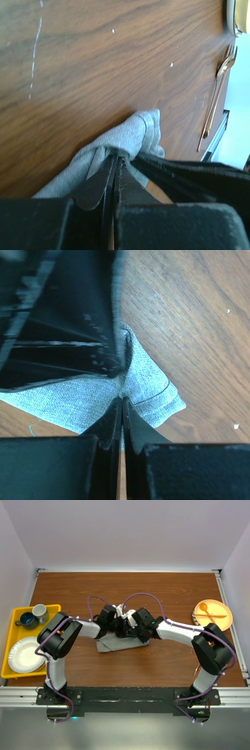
distance from camera to the napkin seen at [73, 398] - 14.1 centimetres
distance from camera to the point at [196, 285] - 13.6 centimetres
distance from camera to the point at [47, 438] - 3.4 centimetres
distance from camera to the point at [203, 402] - 17.2 centimetres
distance from camera to the point at [165, 283] - 13.4 centimetres
distance from camera to the point at [86, 387] - 14.2 centimetres
